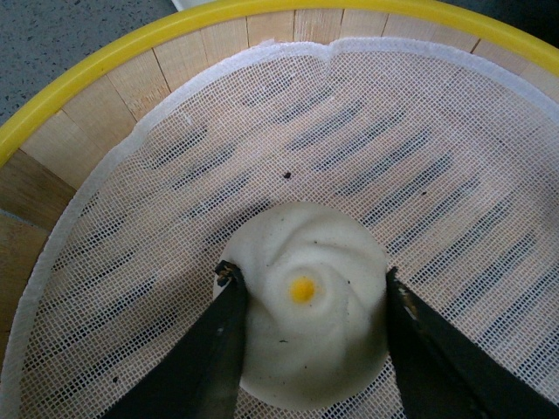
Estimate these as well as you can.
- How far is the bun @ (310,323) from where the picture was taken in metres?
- 0.083 metres
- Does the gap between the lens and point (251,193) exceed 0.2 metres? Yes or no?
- no
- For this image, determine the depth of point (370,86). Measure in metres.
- 0.143 metres
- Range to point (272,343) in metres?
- 0.083 metres
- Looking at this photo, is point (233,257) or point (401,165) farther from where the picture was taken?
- point (401,165)
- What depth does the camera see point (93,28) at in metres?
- 0.198 metres
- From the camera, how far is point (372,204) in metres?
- 0.131 metres
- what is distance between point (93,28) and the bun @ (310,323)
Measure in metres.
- 0.209 metres
